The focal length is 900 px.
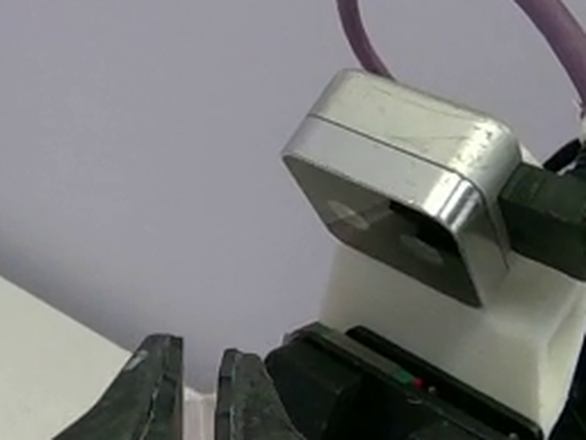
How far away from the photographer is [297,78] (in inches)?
32.10

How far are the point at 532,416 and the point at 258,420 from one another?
0.312 feet

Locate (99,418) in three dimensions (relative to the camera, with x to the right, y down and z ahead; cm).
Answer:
(-2.4, 2.4, 10.8)

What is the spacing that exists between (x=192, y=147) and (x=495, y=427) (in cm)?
71.0

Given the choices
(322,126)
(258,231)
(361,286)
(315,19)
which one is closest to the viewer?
(322,126)

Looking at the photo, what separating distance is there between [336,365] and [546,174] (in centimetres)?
6.0

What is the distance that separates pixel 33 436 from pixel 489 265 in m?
0.664

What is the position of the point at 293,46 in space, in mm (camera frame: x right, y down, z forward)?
(-1, -153, 807)

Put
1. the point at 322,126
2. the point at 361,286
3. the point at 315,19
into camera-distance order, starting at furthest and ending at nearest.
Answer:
the point at 315,19
the point at 361,286
the point at 322,126

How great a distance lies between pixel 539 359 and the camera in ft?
0.594

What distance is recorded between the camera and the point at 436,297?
0.192 metres

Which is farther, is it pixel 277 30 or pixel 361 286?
pixel 277 30

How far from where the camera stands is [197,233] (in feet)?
2.942

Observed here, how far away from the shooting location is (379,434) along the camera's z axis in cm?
19.1

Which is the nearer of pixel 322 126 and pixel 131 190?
pixel 322 126

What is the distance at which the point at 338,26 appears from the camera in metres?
0.788

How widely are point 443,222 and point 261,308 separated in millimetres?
746

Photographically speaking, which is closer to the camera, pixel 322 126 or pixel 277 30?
pixel 322 126

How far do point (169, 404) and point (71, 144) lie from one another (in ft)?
2.753

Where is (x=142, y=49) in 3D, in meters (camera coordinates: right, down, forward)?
(-0.144, -0.163, 0.858)

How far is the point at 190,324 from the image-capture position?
93.0 cm

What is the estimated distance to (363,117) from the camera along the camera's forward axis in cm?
17.1

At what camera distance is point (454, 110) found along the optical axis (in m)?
0.166
